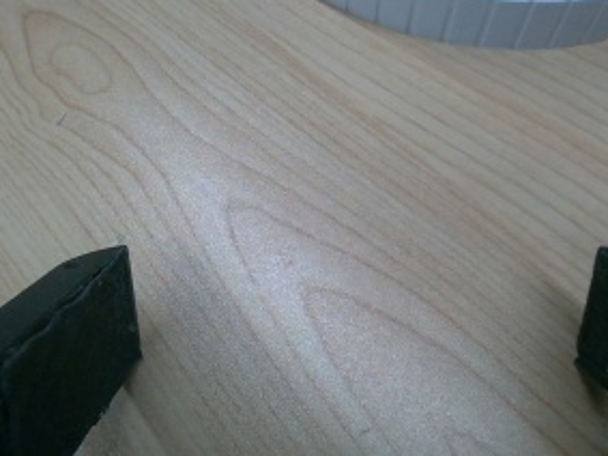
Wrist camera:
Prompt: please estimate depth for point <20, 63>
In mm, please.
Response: 136mm.

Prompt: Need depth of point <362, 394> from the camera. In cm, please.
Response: 9.0cm.

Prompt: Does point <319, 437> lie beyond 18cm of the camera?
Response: No.

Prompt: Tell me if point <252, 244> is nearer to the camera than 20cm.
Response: Yes.

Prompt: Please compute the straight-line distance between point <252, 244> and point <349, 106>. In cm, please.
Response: 4.7cm.

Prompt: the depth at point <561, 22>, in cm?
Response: 12.6cm.

